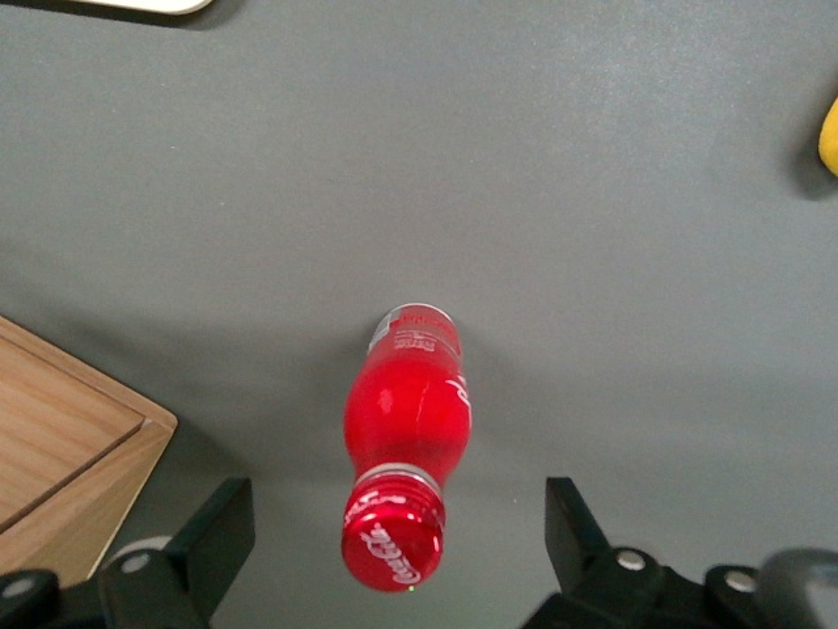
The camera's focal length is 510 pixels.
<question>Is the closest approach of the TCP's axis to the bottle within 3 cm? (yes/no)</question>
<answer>Yes.</answer>
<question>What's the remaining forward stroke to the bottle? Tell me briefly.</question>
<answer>2.4 cm or so.</answer>
